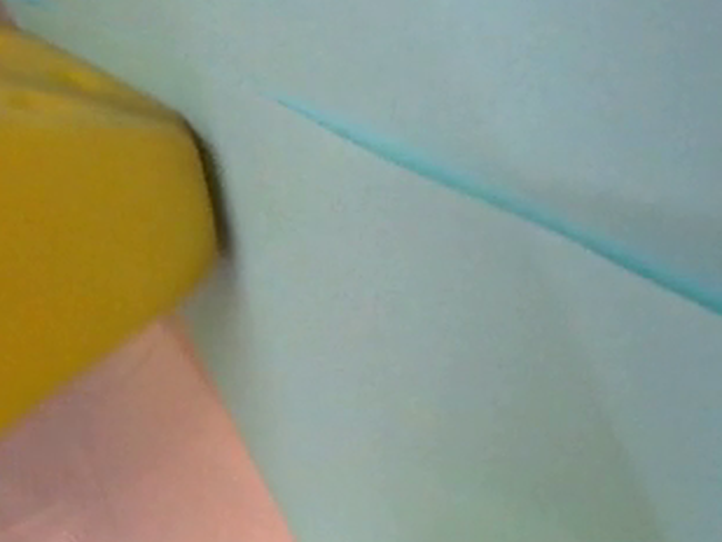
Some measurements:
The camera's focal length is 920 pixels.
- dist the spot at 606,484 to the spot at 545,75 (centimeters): 2.9
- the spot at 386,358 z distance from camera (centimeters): 7.9
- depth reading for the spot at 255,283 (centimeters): 9.1
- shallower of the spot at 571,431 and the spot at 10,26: spot at 571,431
